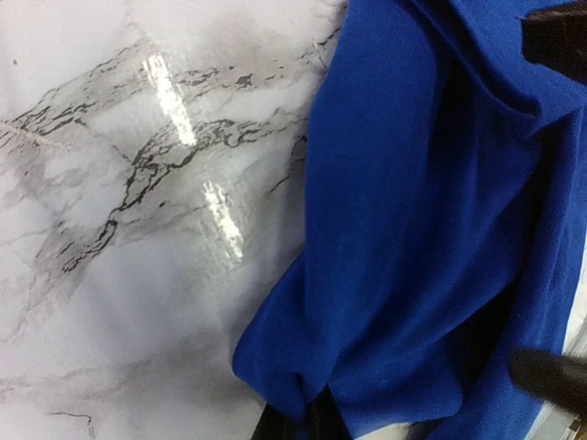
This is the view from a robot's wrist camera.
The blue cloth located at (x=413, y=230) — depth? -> I'd estimate 9.7 centimeters.
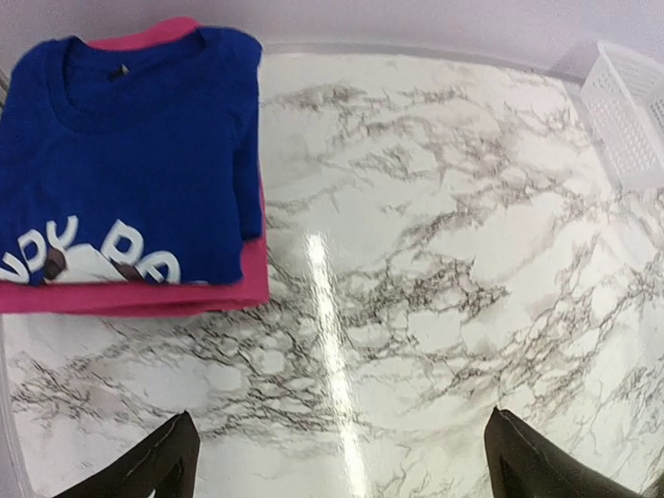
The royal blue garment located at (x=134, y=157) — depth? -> I'd estimate 20.8 centimeters.
